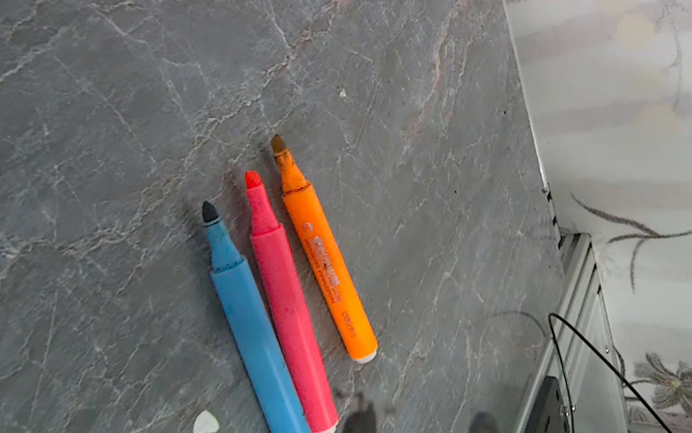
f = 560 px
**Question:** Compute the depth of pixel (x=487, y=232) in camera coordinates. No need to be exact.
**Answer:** Pixel (x=487, y=232) lies at roughly 45 cm from the camera.

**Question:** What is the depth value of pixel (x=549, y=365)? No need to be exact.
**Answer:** Along the camera's viewing axis, pixel (x=549, y=365) is 55 cm out.

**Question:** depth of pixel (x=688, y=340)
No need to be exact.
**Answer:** The image puts pixel (x=688, y=340) at a depth of 68 cm.

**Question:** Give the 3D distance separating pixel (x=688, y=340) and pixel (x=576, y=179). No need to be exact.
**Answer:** The direct distance between pixel (x=688, y=340) and pixel (x=576, y=179) works out to 24 cm.

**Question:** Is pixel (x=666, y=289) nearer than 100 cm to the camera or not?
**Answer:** Yes.

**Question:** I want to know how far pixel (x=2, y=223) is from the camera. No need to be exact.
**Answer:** The distance from the camera to pixel (x=2, y=223) is 19 cm.

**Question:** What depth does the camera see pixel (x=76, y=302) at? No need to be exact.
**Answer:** The depth of pixel (x=76, y=302) is 20 cm.

